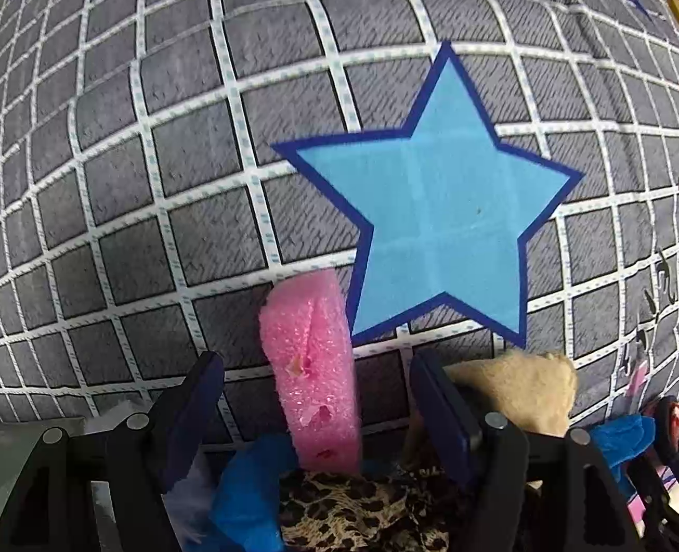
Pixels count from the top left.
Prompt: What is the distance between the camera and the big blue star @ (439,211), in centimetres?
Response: 12.2

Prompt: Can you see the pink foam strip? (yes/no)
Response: Yes.

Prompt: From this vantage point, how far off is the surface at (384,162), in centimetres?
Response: 11.9

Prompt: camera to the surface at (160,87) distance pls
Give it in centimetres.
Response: 11.0

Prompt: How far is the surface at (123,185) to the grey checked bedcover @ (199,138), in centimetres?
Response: 4.3

